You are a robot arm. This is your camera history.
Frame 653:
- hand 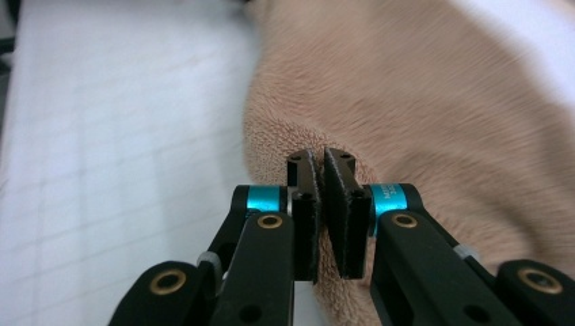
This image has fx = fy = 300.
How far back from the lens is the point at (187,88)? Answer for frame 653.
Approximately 23.3 centimetres

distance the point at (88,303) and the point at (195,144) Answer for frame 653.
Approximately 10.8 centimetres

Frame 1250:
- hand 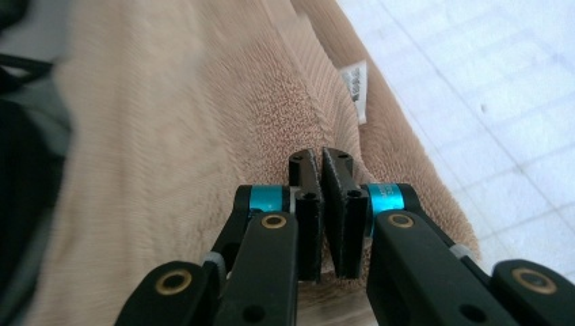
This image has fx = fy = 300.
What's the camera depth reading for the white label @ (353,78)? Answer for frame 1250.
Approximately 14.3 centimetres

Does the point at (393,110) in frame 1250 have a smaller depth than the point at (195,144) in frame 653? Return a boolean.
True

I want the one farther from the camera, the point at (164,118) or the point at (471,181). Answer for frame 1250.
The point at (164,118)

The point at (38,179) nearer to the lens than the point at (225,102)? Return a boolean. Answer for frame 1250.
False

